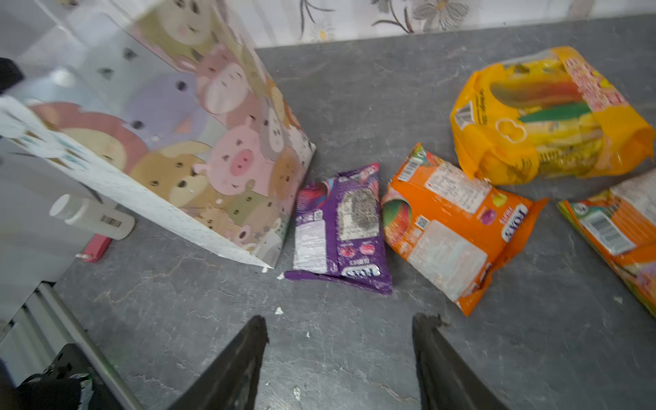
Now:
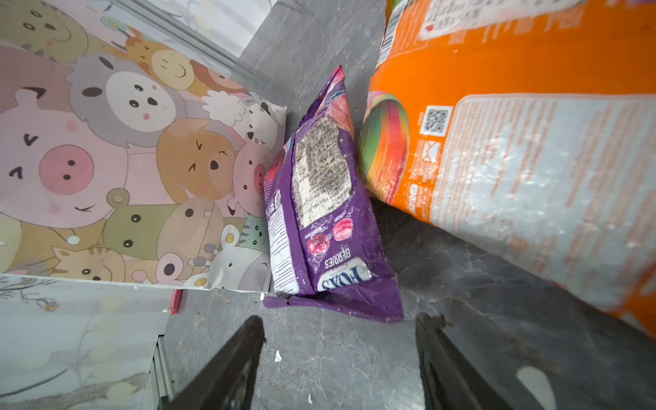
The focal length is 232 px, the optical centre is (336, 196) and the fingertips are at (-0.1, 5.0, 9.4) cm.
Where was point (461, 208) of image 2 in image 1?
[422, 258]
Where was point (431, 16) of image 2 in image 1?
[431, 181]
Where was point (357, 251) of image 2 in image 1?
[374, 261]
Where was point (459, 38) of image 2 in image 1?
[439, 198]
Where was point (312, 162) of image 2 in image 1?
[356, 208]
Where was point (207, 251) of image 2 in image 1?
[264, 230]
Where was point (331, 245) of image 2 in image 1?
[357, 254]
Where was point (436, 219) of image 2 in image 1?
[410, 259]
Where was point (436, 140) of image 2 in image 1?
[420, 229]
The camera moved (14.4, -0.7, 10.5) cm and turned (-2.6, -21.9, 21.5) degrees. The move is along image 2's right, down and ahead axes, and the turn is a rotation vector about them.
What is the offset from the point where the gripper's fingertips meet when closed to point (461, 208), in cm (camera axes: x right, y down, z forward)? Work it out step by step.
Same point in image 1: (422, 258)
Lens distortion: small
With the camera's turn undone = (422, 258) rotated by (2.6, 21.9, -21.5) degrees = (565, 198)
Shift in x = 565 - 461 = 104 px
Pixels from centre = 565 - 336 = 229 px
Depth = (focal length * move right - pixels from centre * move ahead) / shift = (232 * 14.4 - 229 * 10.5) / 104 = (3340.8 - 2404.5) / 104 = 936.3 / 104 = 9.0 cm
Right of the camera = (x - centre x) * depth / focal length = (461 - 336) * 9.0 / 232 = 4.8 cm
Down from the camera = (y - centre y) * depth / focal length = (208 - 196) * 9.0 / 232 = 0.5 cm
Offset = (right, down, depth) - fingertips = (4.8, 0.5, 9.0) - (-0.1, 5.0, 9.4) = (4.9, -4.5, -0.4) cm
Between the fingers? no
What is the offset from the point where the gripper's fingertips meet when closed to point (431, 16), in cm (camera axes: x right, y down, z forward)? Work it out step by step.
Same point in image 1: (431, 181)
Lens distortion: small
With the camera's turn undone = (431, 181) rotated by (2.6, 21.9, -21.5) degrees = (540, 102)
Shift in x = 540 - 431 = 109 px
Pixels from centre = 540 - 336 = 204 px
Depth = (focal length * move right - pixels from centre * move ahead) / shift = (232 * 14.4 - 204 * 10.5) / 109 = (3340.8 - 2142) / 109 = 1198.8 / 109 = 11.0 cm
Right of the camera: about 4.4 cm
Down from the camera: about -8.0 cm
Offset = (right, down, depth) - fingertips = (4.4, -8.0, 11.0) - (-0.1, 5.0, 9.4) = (4.5, -13.0, 1.6) cm
Between the fingers? no
